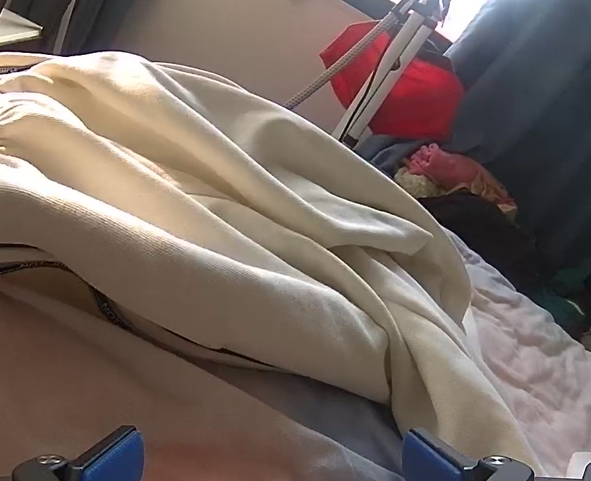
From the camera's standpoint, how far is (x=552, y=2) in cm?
134.3

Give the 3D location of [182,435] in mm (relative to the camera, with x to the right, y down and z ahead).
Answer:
(-52, 88, 210)

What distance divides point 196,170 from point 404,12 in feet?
3.227

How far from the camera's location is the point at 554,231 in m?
1.646

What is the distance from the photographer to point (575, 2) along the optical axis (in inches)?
52.18

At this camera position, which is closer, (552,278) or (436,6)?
(436,6)

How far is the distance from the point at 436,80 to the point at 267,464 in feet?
4.227

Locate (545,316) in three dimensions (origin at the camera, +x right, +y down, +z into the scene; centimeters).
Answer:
(41.5, 11.2, 73.5)

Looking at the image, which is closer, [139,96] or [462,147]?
[139,96]

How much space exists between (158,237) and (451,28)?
1642mm

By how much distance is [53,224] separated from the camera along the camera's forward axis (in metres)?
0.199

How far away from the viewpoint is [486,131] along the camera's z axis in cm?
154.4

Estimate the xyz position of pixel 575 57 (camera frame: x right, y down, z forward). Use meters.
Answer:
(0.936, -0.649, 1.394)

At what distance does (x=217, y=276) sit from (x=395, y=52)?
1023 mm

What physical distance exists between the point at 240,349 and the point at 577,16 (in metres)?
1.685

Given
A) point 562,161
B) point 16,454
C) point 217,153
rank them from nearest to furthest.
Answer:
point 16,454 < point 217,153 < point 562,161

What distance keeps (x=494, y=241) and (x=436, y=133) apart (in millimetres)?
385

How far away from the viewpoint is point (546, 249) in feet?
5.462

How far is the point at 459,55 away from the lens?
1.480 metres

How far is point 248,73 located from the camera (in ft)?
5.624

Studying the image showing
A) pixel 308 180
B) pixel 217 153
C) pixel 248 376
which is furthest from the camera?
pixel 308 180

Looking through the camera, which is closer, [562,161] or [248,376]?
[248,376]

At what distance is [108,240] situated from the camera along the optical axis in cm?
20.9
